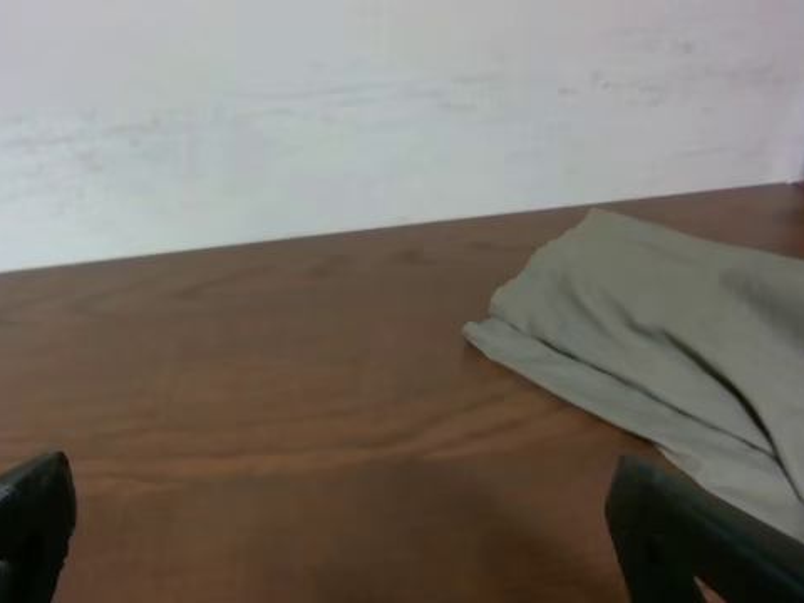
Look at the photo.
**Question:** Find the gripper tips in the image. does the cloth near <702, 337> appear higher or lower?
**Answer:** Higher.

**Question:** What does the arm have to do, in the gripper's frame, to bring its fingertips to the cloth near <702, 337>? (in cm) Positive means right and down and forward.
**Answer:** [+24.7, +10.6, +25.4]

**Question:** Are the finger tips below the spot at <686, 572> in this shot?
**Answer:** No.

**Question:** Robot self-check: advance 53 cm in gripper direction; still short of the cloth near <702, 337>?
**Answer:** No.

